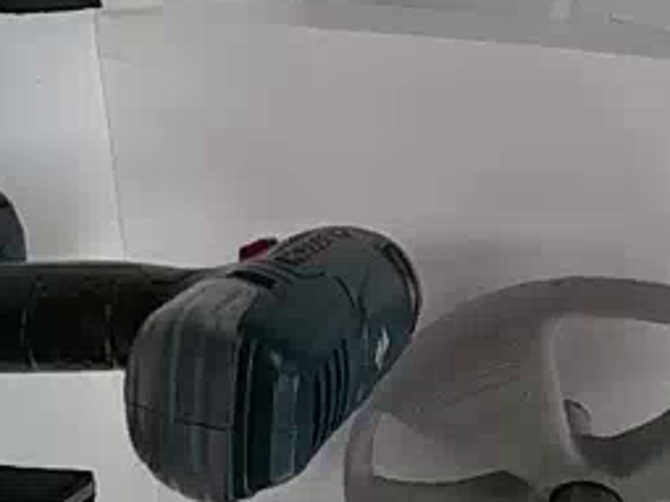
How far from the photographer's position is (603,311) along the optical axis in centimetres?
26.6

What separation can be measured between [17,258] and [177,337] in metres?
0.135

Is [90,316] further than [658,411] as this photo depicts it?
No

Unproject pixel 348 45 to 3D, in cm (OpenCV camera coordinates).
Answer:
(0.7, -10.8, 29.6)

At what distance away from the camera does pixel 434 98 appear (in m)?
0.302

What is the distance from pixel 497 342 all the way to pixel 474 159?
10.5 cm

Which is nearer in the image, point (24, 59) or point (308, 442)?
point (308, 442)

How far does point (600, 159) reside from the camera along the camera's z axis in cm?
30.4

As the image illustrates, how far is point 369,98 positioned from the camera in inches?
12.08

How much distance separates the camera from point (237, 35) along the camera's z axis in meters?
0.301

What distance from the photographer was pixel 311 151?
12.77 inches

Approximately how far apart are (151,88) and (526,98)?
8.10 inches

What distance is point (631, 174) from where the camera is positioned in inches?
12.05

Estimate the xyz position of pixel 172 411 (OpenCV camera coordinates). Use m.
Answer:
(-0.030, 0.030, 0.109)

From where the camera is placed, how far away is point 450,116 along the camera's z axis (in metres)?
0.305

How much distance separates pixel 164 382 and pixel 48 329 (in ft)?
0.176

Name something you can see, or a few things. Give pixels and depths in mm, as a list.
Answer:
- wheel (471, 379): 283 mm
- drill (274, 364): 105 mm

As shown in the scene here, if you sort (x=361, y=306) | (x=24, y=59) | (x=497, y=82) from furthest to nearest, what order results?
(x=497, y=82)
(x=24, y=59)
(x=361, y=306)
